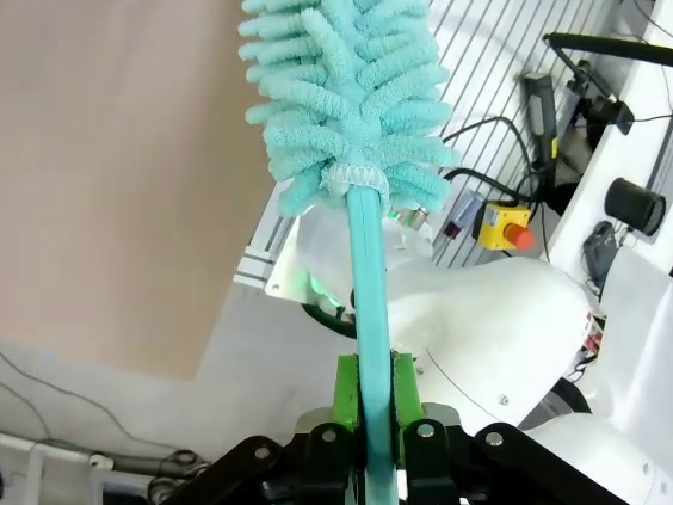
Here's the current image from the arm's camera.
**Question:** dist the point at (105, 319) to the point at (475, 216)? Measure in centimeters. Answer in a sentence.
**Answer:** The distance from the point at (105, 319) to the point at (475, 216) is 58.9 cm.

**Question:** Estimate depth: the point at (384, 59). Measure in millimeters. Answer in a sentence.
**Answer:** In this image, the depth of the point at (384, 59) is roughly 121 mm.

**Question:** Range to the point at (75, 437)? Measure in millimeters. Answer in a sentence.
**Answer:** The z-distance from the camera to the point at (75, 437) is 1475 mm.

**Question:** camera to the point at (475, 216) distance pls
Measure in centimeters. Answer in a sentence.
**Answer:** The camera sees the point at (475, 216) at a depth of 71.9 cm.

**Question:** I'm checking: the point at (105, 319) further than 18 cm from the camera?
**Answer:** yes

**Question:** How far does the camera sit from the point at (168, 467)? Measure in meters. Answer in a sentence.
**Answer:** The point at (168, 467) is at a depth of 1.695 m.

